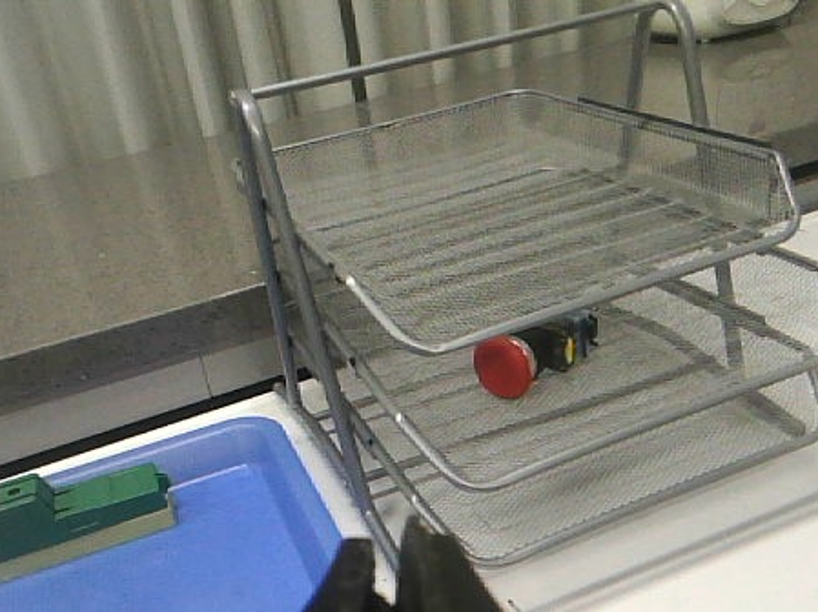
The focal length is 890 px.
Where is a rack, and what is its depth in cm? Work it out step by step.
Location: (427, 235)
Endpoints: (278, 347), (792, 232)
Size in the image = √((792 - 278)² + (347 - 232)²) = 527 px
Physical size ≈ 35.2 cm
Depth = focal length × physical size / size in the image = 890 × 35.2 / 527 = 59.4 cm
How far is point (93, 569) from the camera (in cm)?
57.4
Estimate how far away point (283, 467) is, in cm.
59.7
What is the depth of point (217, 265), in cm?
77.4
